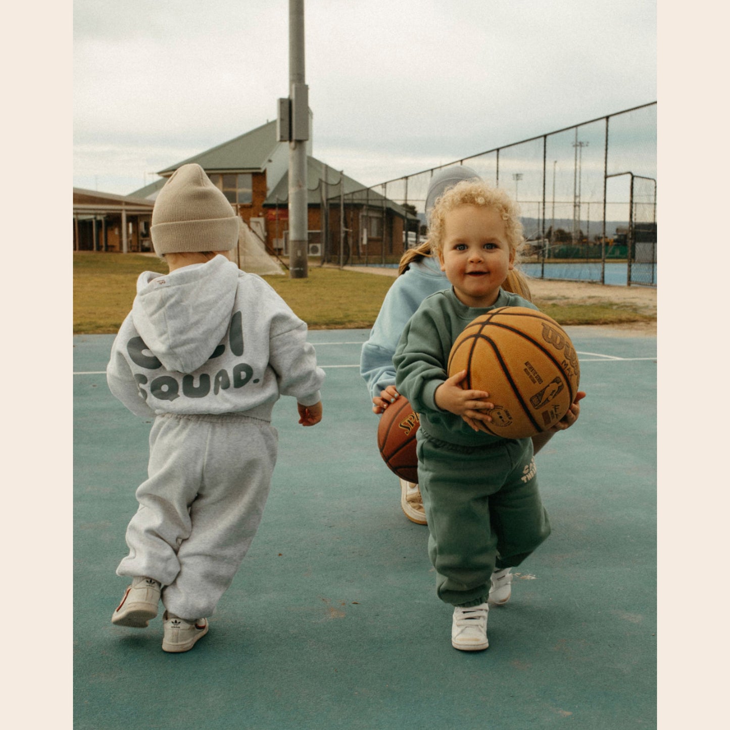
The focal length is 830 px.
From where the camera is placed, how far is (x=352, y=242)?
113ft

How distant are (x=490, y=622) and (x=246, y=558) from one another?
3.37ft

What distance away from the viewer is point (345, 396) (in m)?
6.51

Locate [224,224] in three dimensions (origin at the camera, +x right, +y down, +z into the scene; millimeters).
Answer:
(-476, -476, 2803)

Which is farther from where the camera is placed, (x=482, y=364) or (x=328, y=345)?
(x=328, y=345)

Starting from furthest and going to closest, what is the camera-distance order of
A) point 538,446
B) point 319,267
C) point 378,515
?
point 319,267
point 378,515
point 538,446

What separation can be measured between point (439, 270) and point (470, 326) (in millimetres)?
1126

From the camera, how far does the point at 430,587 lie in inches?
119

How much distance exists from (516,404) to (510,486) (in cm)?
43

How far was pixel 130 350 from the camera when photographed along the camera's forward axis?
105 inches

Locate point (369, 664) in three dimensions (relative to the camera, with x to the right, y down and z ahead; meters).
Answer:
(0.01, 0.88, 2.46)

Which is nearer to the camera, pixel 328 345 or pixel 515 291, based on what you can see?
pixel 515 291

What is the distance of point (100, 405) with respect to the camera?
241 inches

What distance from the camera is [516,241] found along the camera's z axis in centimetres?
267

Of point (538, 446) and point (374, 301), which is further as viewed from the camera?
point (374, 301)

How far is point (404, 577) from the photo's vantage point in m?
3.11

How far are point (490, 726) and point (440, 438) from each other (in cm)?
83

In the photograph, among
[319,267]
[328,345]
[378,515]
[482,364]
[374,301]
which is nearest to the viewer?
[482,364]

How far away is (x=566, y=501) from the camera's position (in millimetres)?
3990

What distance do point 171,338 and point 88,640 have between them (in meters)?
0.98

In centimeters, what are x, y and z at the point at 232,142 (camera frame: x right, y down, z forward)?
(-771, -1290, 4822)

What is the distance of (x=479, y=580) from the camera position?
259 cm

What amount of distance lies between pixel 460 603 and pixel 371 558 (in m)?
0.73
